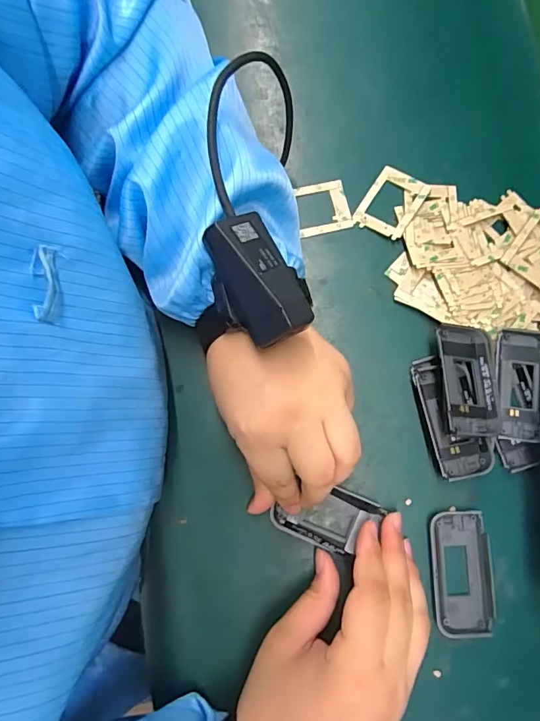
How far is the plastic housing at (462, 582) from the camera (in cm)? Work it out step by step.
Edge pixels: (456, 510), (467, 638)
True size ≈ 8.3 cm
Size in the image = √((467 − 456)² + (638 − 510)²) = 128 px
Focal length ≈ 460 px
Distance from the camera = focal length × true size ÷ size in the image = 460 × 8.3 ÷ 128 = 29.8 cm
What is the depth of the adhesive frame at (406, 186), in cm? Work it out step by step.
Edge pixels: (409, 175), (373, 231)
True size ≈ 5.0 cm
Size in the image = √((409 − 373)² + (231 − 175)²) = 67 px
Distance from the camera = focal length × true size ÷ size in the image = 460 × 5.0 ÷ 67 = 34.3 cm
